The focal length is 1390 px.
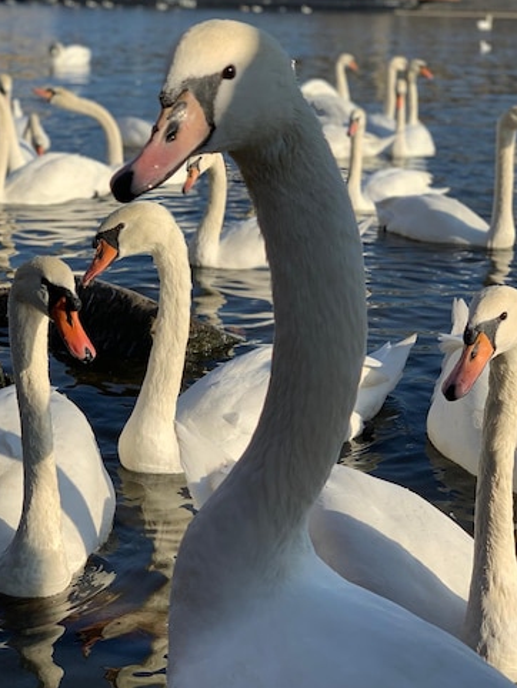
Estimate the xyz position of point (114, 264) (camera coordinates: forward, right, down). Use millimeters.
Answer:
(11750, -1213, -670)

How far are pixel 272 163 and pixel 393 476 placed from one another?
4416 mm

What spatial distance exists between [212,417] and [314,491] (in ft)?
11.2

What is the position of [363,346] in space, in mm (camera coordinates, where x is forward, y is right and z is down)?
(2828, 213, 4)

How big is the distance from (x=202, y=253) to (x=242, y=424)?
17.0ft

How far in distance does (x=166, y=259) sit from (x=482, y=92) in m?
24.2

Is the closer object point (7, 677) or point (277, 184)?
point (277, 184)

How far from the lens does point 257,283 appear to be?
11.1 metres

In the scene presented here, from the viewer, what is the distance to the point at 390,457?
7.16m

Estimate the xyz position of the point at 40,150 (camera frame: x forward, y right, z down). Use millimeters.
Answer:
(18176, -2848, -2531)

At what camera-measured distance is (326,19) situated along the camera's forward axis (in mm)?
74570

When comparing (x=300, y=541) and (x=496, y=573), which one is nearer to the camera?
(x=300, y=541)

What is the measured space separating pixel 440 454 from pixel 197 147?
492cm

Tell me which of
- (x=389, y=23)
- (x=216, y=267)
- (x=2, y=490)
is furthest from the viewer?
(x=389, y=23)

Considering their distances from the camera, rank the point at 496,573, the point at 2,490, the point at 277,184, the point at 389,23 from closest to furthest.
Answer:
the point at 277,184
the point at 496,573
the point at 2,490
the point at 389,23

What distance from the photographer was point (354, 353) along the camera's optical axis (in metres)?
2.82

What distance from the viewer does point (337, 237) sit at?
2.72 m

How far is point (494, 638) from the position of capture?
4523mm

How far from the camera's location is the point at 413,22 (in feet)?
236

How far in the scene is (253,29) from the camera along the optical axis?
2.63 meters

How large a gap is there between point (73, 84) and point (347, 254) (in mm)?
28312

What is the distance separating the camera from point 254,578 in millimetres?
2887

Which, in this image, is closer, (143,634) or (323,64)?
(143,634)
